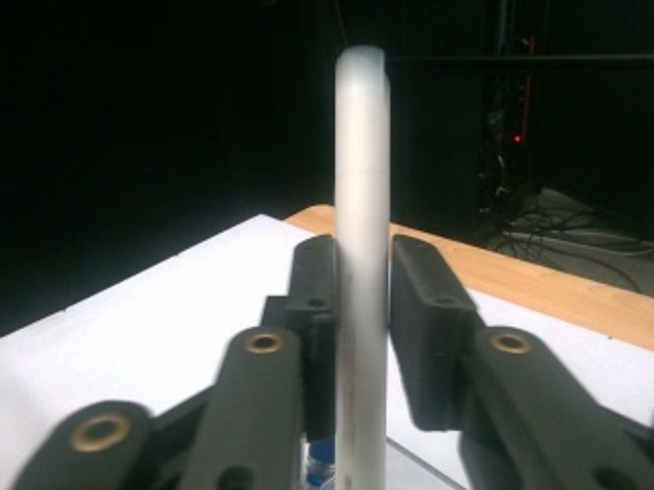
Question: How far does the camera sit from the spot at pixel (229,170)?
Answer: 83.0cm

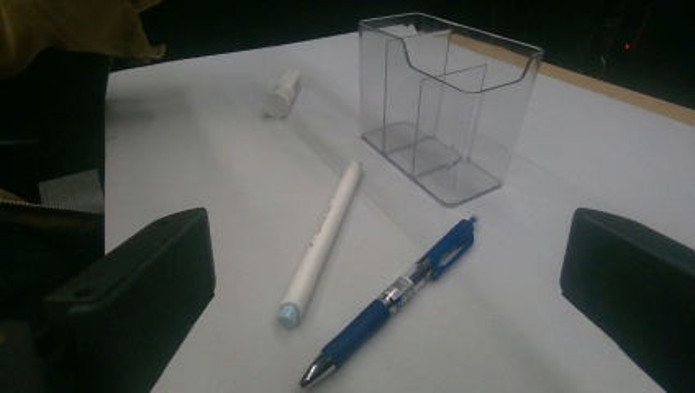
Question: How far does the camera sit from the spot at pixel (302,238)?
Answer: 23.4cm

